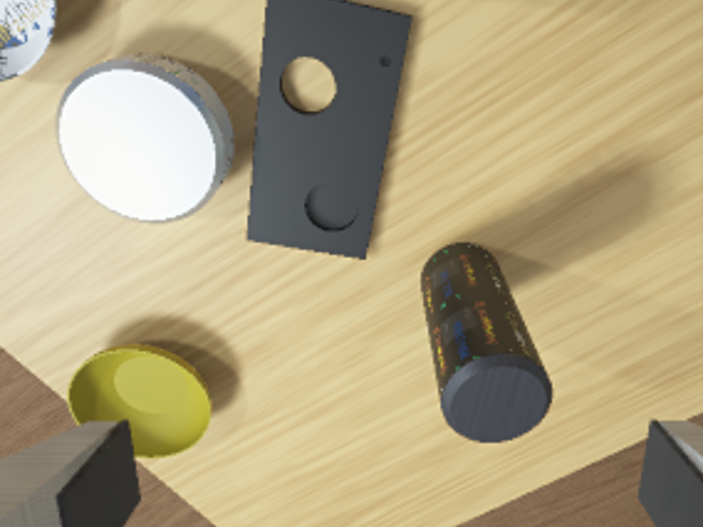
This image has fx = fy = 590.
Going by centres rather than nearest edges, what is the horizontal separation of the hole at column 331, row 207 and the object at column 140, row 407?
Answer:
7.4 inches
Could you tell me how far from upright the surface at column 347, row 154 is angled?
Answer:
90°
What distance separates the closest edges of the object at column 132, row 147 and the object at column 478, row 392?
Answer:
5.2 inches
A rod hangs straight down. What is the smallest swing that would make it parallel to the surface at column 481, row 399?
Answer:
90°
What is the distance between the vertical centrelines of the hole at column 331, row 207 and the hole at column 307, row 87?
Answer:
2.7 inches
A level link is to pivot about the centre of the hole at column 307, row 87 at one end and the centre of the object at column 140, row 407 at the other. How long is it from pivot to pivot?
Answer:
9.3 inches
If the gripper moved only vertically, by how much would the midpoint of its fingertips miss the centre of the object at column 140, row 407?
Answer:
9.4 inches
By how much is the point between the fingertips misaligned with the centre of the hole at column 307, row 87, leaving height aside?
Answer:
1.8 inches
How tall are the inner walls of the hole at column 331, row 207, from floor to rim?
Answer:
0.2 inches
